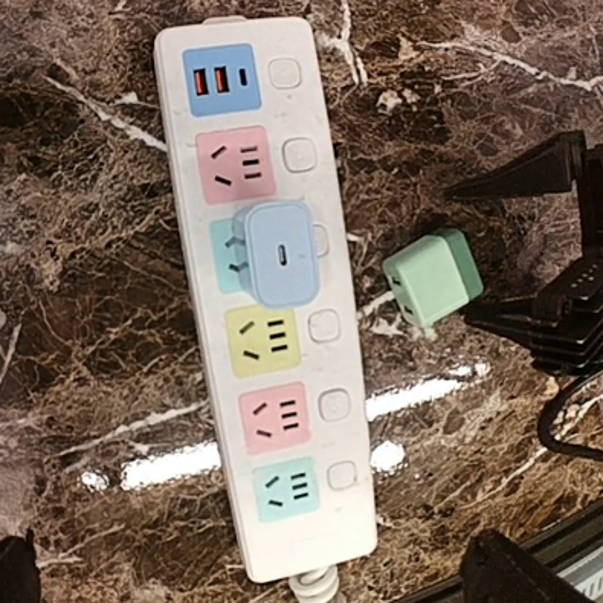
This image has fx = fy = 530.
Quick check: if the gripper pushes 26cm straight ahead, do the fingertips go beyond the long power strip? Reply YES or NO.
Answer:
YES
Is the gripper's alignment error with respect to the blue-grey plug at most 0.9cm? Reply YES or NO.
Answer:
NO
In the camera image, is the blue-grey plug up or down from the long power strip?
Answer:
down
